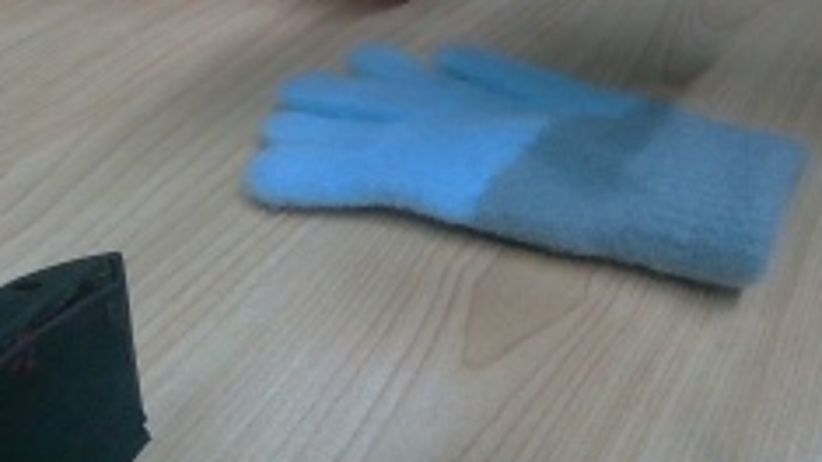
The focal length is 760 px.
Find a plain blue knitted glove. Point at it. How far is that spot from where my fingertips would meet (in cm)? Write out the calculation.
Where the fingertips would meet: at (502, 310), depth: about 11.4 cm
Plain blue knitted glove: at (477, 141), depth: about 18.9 cm
Forward = object depth - fingertip depth = 18.9 - 11.4 = 7.5 cm
Right of the fingertips: about 0.0 cm
Down from the fingertips: about -3.7 cm
Distance = sqrt(forward^2 + right^2 + down^2) = sqrt(7.5^2 + 0.0^2 + (-3.7)^2) = 8.4 cm
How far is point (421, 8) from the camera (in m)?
0.267
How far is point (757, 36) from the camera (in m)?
0.263
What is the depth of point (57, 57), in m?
0.235
